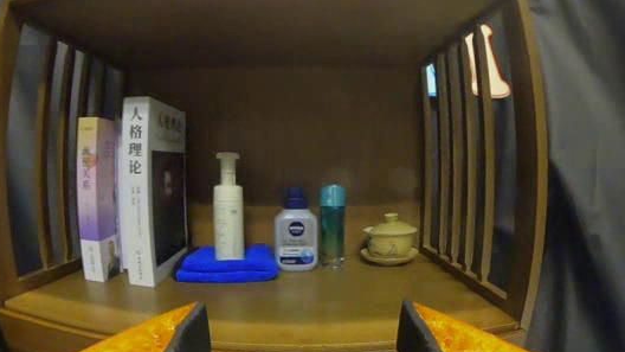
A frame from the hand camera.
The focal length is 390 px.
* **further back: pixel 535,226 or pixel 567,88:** Pixel 567,88
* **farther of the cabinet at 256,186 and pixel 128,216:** The cabinet at 256,186
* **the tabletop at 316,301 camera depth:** 395mm
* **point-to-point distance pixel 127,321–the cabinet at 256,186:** 347mm
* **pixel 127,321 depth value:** 307mm
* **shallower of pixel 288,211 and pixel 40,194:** Pixel 40,194
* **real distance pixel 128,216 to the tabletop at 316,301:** 236mm
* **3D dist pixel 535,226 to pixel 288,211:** 314mm
